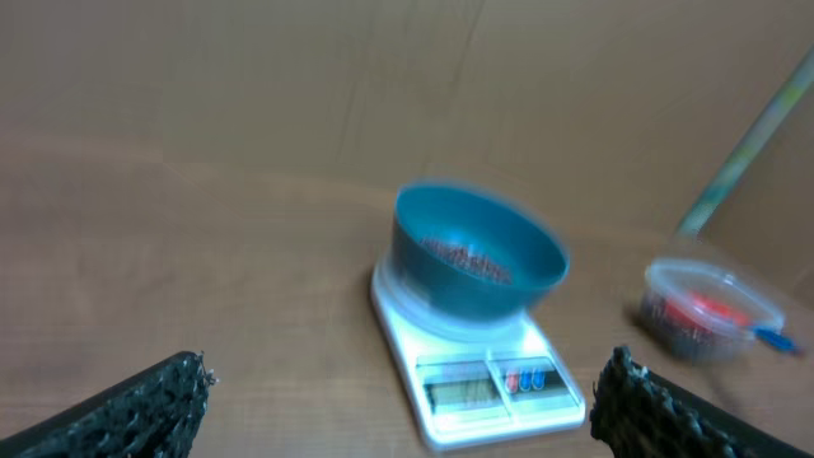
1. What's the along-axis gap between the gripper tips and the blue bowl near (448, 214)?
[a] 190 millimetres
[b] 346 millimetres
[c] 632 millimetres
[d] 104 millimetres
[b] 346 millimetres
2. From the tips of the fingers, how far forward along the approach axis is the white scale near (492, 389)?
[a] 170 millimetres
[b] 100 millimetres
[a] 170 millimetres
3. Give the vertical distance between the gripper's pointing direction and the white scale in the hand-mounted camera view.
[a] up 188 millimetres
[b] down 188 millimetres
[b] down 188 millimetres
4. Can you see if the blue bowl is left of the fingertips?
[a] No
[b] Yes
[a] No
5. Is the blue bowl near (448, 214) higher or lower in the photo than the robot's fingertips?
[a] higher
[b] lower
[a] higher
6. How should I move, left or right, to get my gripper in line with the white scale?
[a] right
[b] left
[a] right
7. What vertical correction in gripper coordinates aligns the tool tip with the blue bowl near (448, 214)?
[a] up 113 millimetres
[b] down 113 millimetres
[b] down 113 millimetres
